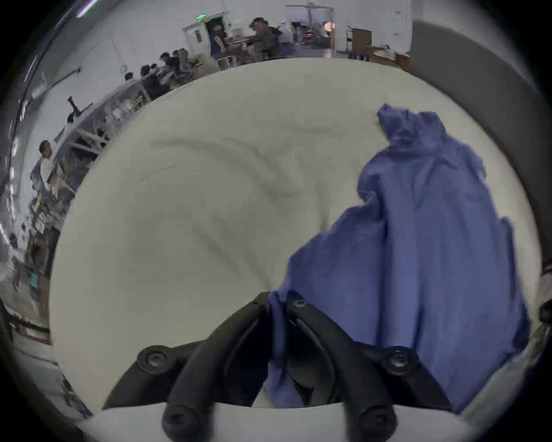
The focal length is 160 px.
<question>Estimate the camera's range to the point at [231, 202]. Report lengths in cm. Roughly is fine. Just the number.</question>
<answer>17</answer>
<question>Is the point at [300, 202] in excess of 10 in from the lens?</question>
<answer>No.</answer>
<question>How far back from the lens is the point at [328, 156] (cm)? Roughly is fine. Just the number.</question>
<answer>19</answer>
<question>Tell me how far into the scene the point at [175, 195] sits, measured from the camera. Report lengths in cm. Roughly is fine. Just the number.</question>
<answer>19</answer>
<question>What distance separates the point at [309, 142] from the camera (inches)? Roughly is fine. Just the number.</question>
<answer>8</answer>
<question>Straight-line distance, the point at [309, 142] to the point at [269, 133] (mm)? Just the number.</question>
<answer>64</answer>
